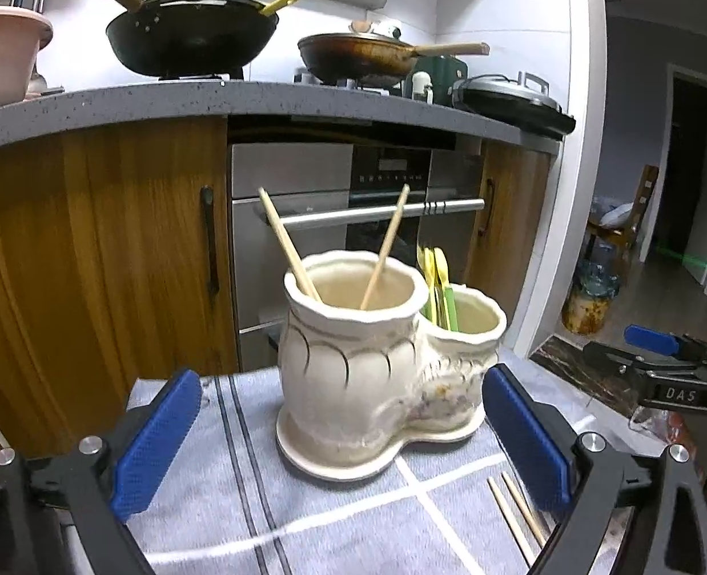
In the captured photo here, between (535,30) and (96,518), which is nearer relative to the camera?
(96,518)

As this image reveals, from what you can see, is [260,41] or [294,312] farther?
[260,41]

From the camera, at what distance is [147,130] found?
0.335 meters

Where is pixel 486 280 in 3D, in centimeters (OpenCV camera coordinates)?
(39.1, -1.9, 98.0)

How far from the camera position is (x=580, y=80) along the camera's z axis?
799mm

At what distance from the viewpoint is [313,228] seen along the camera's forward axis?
1.794ft

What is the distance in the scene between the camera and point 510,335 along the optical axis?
1271 millimetres

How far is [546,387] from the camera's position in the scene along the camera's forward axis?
0.351 metres

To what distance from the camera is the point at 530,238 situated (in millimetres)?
1078

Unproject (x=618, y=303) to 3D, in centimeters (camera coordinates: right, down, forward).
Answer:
(165.9, 11.6, 174.3)

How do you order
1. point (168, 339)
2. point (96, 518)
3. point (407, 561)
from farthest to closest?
point (168, 339) → point (407, 561) → point (96, 518)

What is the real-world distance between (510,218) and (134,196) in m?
0.928

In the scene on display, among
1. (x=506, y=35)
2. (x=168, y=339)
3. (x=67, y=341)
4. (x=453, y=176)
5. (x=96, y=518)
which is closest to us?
(x=96, y=518)

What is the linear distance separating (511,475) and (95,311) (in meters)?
0.513

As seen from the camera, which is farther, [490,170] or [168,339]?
[490,170]

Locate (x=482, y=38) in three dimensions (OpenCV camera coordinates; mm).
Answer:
(505, -932, 1022)

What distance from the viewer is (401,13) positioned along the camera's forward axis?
3.412ft

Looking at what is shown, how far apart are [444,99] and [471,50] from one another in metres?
0.437

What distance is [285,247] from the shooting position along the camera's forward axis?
0.200 metres

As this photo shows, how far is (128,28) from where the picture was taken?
37.6 centimetres

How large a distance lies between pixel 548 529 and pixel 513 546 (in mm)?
35

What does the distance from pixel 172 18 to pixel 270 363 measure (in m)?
0.625

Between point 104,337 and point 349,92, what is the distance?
1.624ft
